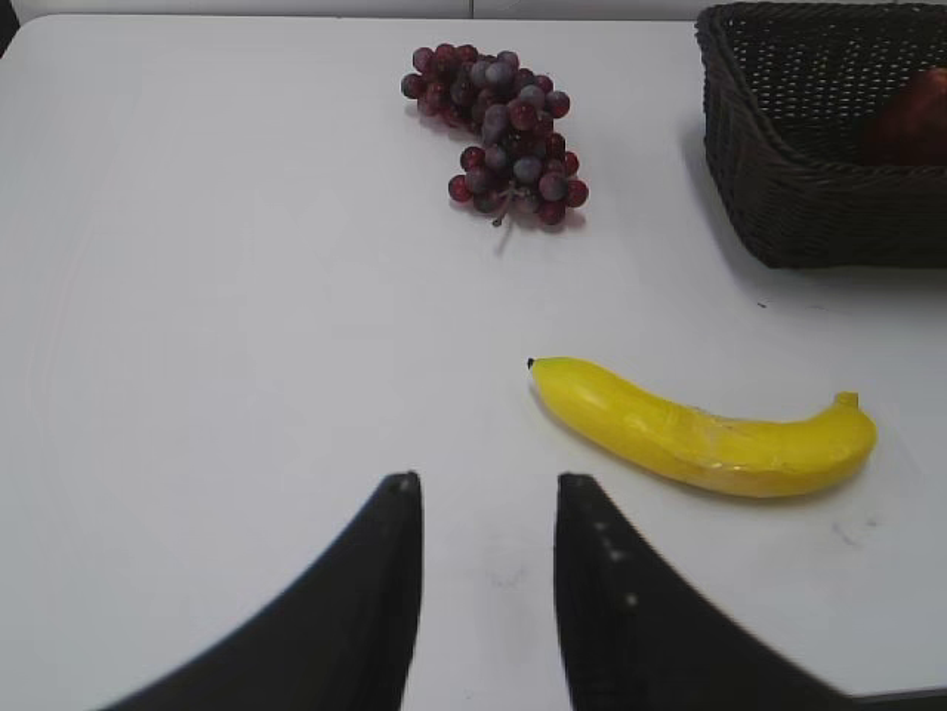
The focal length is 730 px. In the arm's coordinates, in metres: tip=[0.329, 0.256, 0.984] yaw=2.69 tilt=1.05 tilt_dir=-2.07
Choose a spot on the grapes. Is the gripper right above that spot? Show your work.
Grapes: at (502, 132)
Where the gripper would land: below the image
Gap right in the image ≈ 0.026 m
Gap up in the image ≈ 0.315 m
Image right, in the arm's axes = (cos(yaw), sin(yaw)) = (cos(2.69), sin(2.69)) = (-0.900, 0.436)
Image up, in the arm's axes = (-sin(yaw), cos(yaw)) = (-0.436, -0.900)
Move = gap right × image right + gap up × image up = 0.026 × (-0.900, 0.436) + 0.315 × (-0.436, -0.900) = (-0.161, -0.272) m
New position = tip + move = (0.329, 0.256) + (-0.161, -0.272) = (0.168, -0.016) m
Length of the move = √((-0.161)² + (-0.272)²) = 0.316 m
Lined up (within 0.02 m)? 0.316 ≥ 0.02, so no
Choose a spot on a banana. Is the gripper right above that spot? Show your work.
Banana: at (709, 436)
Where the gripper would land: below the image
Gap right in the image ≈ 0.119 m
Gap up in the image ≈ 0.121 m
Image right, in the arm's axes = (cos(yaw), sin(yaw)) = (cos(2.69), sin(2.69)) = (-0.900, 0.436)
Image up, in the arm's axes = (-sin(yaw), cos(yaw)) = (-0.436, -0.900)
Move = gap right × image right + gap up × image up = 0.119 × (-0.900, 0.436) + 0.121 × (-0.436, -0.900) = (-0.160, -0.057) m
New position = tip + move = (0.329, 0.256) + (-0.160, -0.057) = (0.169, 0.199) m
Length of the move = √((-0.160)² + (-0.057)²) = 0.170 m
Lined up (within 0.02 m)? 0.170 ≥ 0.02, so no
